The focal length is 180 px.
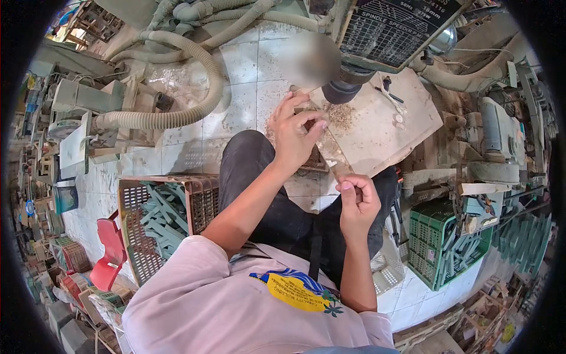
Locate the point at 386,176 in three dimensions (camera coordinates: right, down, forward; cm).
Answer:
(29.1, -1.1, 46.9)

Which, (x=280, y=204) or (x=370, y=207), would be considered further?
(x=280, y=204)

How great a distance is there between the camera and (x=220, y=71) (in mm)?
833

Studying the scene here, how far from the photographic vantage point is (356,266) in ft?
1.06

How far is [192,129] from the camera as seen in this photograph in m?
0.87

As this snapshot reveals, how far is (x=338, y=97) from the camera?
0.23m

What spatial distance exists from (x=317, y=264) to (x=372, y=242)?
0.19m

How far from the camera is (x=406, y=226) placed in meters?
0.85

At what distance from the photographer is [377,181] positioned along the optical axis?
46.8cm

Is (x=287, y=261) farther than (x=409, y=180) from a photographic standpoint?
No

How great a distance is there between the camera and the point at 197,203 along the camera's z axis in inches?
23.30

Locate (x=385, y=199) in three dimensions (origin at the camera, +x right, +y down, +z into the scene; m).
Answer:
(0.288, 0.054, 0.469)

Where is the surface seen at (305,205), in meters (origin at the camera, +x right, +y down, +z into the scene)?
(0.097, 0.122, 0.879)

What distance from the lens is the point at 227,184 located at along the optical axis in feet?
1.61

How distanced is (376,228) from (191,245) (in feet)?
1.53

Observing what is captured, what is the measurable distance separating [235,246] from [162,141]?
885 millimetres

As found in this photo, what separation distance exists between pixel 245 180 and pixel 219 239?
0.19 metres

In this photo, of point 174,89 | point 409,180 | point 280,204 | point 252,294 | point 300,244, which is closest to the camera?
point 252,294

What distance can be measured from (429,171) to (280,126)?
3.208 feet

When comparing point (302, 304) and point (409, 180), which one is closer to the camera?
point (302, 304)

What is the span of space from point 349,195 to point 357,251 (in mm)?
120

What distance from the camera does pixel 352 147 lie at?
0.36 metres

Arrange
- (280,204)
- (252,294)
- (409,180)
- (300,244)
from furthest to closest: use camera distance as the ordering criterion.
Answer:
1. (409,180)
2. (280,204)
3. (300,244)
4. (252,294)
